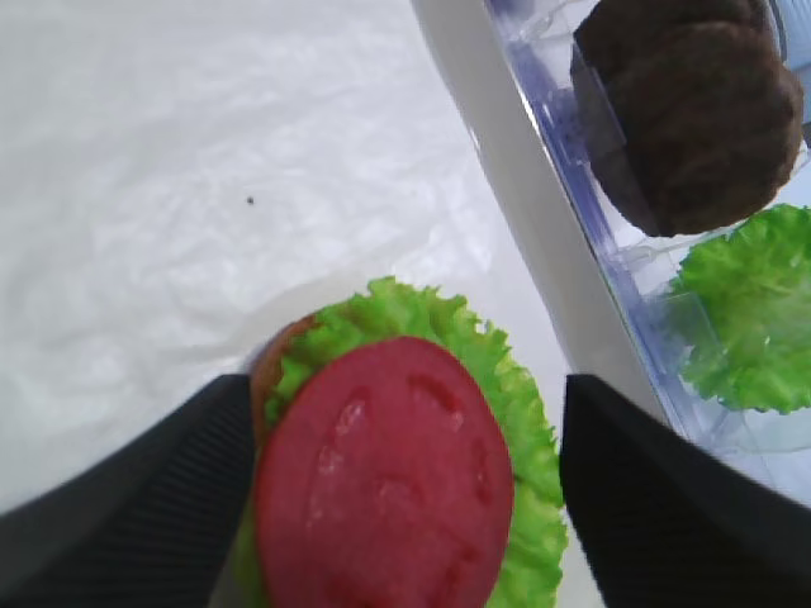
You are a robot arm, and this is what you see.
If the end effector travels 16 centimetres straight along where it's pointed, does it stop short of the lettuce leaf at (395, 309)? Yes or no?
no
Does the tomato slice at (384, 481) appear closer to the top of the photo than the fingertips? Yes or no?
No.
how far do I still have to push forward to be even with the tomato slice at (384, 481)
Looks like 3.0 centimetres.
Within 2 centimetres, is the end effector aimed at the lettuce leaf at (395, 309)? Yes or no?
yes
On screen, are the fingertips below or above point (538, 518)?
In the image, the fingertips are above point (538, 518).
